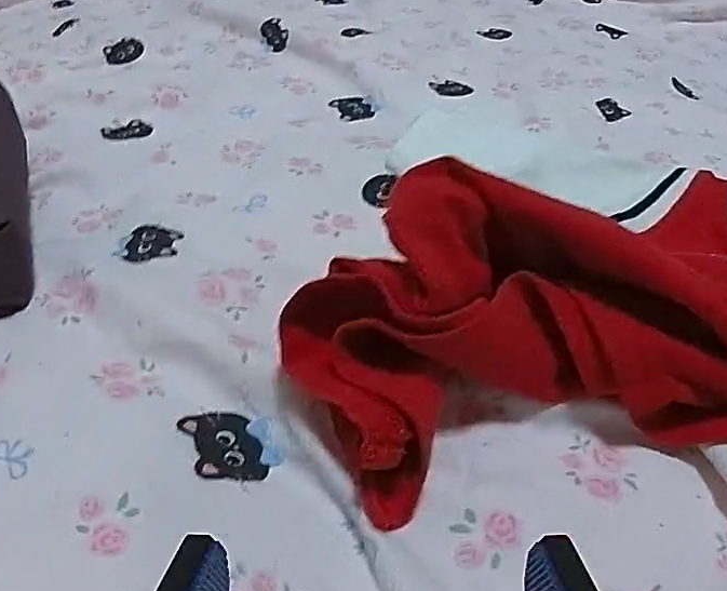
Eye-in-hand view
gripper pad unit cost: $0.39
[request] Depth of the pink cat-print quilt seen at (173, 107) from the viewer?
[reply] From the lens, the pink cat-print quilt seen at (173, 107) is about 40.0 centimeters away.
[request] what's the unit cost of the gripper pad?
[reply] The gripper pad costs $0.39 per unit.
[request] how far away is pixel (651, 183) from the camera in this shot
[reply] Measured from the camera, pixel (651, 183) is 35.5 centimeters away.
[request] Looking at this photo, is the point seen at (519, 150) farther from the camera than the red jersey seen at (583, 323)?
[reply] yes
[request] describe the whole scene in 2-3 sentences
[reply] A rumpled red piece of clothing lies on the right side of a pale fabric surface printed with black cats and pink flowers. A pale mint-white area with a dark stripe shows behind it, and a dark item pokes in at the left. Two gripper tips are visible at the bottom.
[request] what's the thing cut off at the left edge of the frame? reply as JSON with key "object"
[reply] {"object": "dark purplish-grey item, only partly in view"}
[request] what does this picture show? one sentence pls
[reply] A gripper's two jaw tips at the bottom of the frame, facing a crumpled red garment on a patterned bedspread or sheet.
